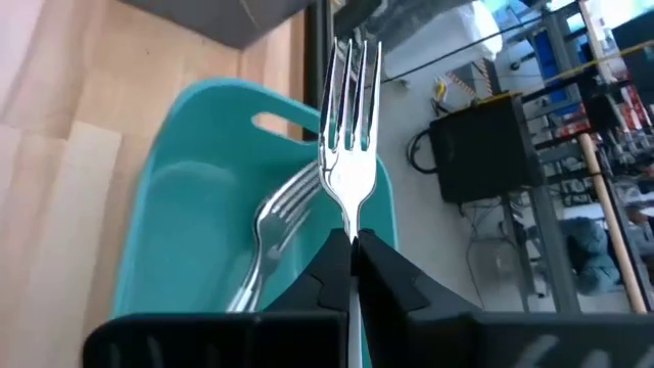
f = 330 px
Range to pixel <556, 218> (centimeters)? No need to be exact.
201 centimeters
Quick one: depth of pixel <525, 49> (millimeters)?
3814 millimeters
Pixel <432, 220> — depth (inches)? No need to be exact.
80 inches
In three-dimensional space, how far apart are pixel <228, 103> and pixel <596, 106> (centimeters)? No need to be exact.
277 centimeters
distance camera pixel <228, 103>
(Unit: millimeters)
155 millimeters
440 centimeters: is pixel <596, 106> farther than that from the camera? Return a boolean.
false
